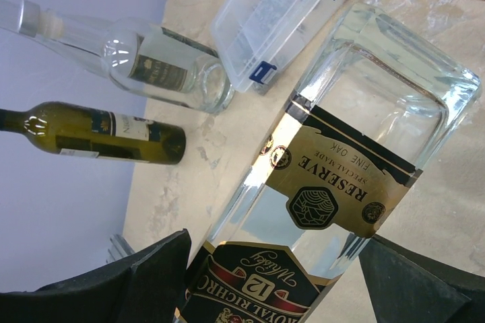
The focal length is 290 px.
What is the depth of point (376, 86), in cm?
10.0
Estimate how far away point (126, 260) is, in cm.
9.9
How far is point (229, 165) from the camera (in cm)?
42.2
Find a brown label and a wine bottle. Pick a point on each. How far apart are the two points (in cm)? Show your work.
Brown label: at (252, 286), depth: about 11.4 cm
Wine bottle: at (69, 129), depth: about 39.5 cm
Difference in the image plane: about 29.1 cm
Depth difference = 39.5 - 11.4 = 28.1 cm
Straight-line distance = sqrt(difference in the image plane^2 + depth difference^2) = sqrt(29.1^2 + 28.1^2) = 40.5 cm
